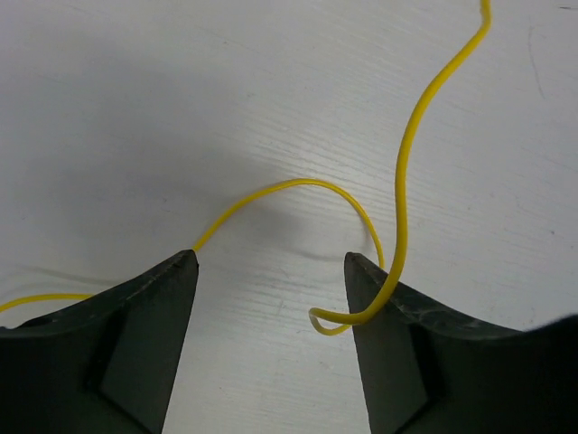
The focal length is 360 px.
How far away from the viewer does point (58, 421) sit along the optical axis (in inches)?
2.60

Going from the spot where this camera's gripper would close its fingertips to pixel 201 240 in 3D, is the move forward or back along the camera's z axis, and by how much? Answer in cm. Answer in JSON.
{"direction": "forward", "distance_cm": 4.0}

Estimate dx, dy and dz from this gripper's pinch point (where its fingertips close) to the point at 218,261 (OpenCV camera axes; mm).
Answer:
(-30, 6, 45)

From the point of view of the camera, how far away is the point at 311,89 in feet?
0.60

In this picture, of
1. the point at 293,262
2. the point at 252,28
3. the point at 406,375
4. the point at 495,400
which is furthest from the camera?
the point at 293,262

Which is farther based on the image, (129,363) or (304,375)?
(304,375)

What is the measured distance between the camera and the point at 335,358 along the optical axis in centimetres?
21.8

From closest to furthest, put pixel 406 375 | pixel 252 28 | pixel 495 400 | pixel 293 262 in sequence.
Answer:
pixel 495 400
pixel 406 375
pixel 252 28
pixel 293 262

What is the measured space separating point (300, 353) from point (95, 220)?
137 mm

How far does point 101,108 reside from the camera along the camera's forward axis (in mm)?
170

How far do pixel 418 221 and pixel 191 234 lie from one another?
0.13 meters

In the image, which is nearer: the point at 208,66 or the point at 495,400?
the point at 495,400

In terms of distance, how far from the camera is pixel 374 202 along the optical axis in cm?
20.1

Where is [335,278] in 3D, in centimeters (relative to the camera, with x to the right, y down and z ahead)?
(3.1, 3.4, 20.7)

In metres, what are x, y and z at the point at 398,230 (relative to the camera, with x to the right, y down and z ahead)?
(0.068, 0.006, 0.205)

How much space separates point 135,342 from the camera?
9.1cm

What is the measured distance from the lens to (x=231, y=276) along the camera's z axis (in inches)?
7.75

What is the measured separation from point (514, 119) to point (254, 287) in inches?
7.06

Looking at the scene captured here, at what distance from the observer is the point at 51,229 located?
0.583 ft

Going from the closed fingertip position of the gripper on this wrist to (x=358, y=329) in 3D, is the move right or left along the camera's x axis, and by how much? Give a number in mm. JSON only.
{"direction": "right", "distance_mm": 32}

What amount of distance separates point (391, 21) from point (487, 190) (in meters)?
0.11

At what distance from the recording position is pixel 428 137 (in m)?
0.20

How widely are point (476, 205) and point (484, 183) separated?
0.044 feet

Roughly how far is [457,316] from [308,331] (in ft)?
0.45

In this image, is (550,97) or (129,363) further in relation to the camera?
(550,97)

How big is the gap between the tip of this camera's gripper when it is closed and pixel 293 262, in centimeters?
5.3

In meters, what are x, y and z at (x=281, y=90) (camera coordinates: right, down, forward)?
(0.000, -0.066, 0.182)
